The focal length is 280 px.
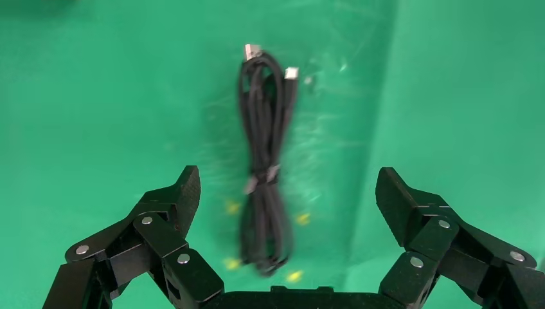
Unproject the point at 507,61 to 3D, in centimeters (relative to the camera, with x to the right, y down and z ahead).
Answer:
(19.1, -7.9, 22.6)

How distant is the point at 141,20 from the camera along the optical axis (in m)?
0.229

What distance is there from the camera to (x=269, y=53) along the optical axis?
0.740 feet

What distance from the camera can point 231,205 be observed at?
0.870ft

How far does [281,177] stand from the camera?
0.835 ft

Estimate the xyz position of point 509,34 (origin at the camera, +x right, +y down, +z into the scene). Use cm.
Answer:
(18.9, -9.9, 22.2)

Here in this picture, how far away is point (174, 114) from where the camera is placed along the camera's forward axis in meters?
0.245

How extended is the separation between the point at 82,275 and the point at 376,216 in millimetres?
235

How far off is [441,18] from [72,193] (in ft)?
1.187

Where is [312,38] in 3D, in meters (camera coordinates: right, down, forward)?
(0.031, -0.094, 0.221)

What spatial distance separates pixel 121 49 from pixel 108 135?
7.6cm

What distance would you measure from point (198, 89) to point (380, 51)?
153 millimetres

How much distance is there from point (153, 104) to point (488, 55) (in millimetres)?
284

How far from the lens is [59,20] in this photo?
0.236m

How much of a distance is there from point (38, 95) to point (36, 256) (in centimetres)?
16.3

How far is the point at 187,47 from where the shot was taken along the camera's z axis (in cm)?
23.1

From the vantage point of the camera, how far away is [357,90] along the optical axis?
0.751 feet

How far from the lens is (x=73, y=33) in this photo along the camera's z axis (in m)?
0.237
